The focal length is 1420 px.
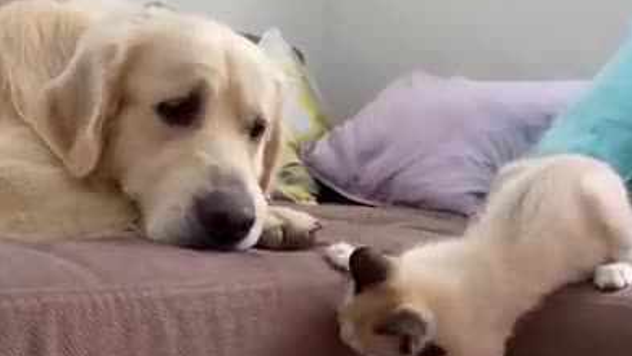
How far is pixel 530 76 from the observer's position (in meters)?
3.42

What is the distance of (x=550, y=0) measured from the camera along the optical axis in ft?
11.1

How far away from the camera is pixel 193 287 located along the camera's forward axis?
4.15 feet

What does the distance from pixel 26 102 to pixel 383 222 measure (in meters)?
0.93

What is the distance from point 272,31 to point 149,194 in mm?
1685

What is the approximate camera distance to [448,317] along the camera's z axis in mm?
1460

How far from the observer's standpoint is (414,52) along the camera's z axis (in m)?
3.66

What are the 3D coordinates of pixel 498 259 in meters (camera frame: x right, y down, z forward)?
(0.19, 0.09, 1.52)

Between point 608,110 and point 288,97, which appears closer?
point 288,97

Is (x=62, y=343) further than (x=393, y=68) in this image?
No

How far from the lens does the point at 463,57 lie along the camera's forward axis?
3550 millimetres

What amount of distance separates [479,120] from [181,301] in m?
1.58

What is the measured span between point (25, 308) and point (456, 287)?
549 millimetres

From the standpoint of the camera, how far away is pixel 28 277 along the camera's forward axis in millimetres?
1117

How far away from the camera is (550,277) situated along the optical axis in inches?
59.2

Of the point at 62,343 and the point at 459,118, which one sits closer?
the point at 62,343

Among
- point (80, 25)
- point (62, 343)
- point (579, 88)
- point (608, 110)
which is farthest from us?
point (579, 88)

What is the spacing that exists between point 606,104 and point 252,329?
120 cm

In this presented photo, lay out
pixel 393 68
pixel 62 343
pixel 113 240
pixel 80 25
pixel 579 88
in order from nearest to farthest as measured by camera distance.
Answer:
1. pixel 62 343
2. pixel 113 240
3. pixel 80 25
4. pixel 579 88
5. pixel 393 68

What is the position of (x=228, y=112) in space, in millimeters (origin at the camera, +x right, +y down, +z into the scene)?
(-100, -75, 1625)

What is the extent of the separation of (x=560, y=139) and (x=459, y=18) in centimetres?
120

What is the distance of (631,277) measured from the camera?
1.53 m

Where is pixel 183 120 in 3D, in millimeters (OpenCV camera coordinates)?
(-148, -64, 1590)
